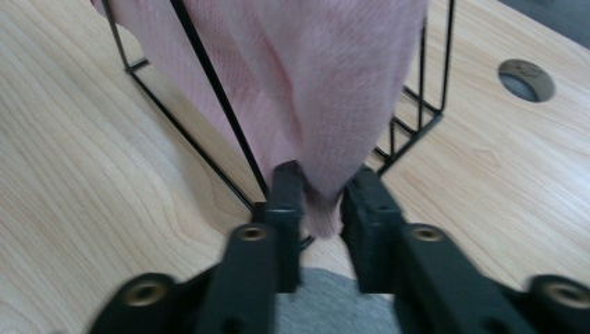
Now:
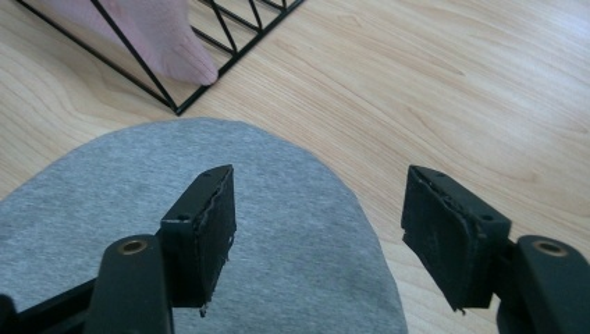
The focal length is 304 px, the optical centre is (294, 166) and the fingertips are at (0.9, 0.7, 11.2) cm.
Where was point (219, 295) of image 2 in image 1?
out of view
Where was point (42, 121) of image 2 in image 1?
[146, 239]
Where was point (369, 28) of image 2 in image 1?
[510, 170]
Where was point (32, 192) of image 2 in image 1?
out of view
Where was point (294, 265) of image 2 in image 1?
out of view
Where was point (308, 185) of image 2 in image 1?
out of view
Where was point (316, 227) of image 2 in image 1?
out of view
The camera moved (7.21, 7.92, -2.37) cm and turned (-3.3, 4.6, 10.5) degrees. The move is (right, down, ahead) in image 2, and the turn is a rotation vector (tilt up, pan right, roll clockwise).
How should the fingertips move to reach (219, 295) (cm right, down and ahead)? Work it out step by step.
Match in image 1: out of view, so can't triangulate
Depth by eye ≈ 15.8 cm
Right of the camera = (x − centre x) × depth ÷ focal length = (219 − 294) × 15.8 ÷ 304 = -3.9 cm
Down from the camera = (y − centre y) × depth ÷ focal length = (295 − 166) × 15.8 ÷ 304 = 6.7 cm
From the fingertips = (right, down, depth) − fingertips = (-3.9, 6.7, 15.8) − (0.9, 0.7, 11.2) = (-4.8, 6.0, 4.6) cm
Between the fingers? no
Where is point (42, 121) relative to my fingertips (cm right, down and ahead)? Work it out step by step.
Match in image 1: (146, 239)
Lens distortion: small
Corrected for the turn = (146, 239) rotated by (3.3, -4.6, -10.5) degrees = (132, 252)
Disparity in y = 252 − 121 = 131 px
Pixels from centre = 252 − 166 = 86 px
Depth = (focal length × move down − pixels from centre × move ahead) ÷ disparity = (304 × 7.92 − 86 × (-2.37)) ÷ 131 = (2407.68 − (-203.82)) ÷ 131 = 2611.5 ÷ 131 = 19.9 cm
Right of the camera ≈ -16.7 cm
Down from the camera ≈ -3.0 cm
From the fingertips = (right, down, depth) − fingertips = (-16.7, -3.0, 19.9) − (0.9, 0.7, 11.2) = (-17.6, -3.7, 8.7) cm
Between the fingers? no
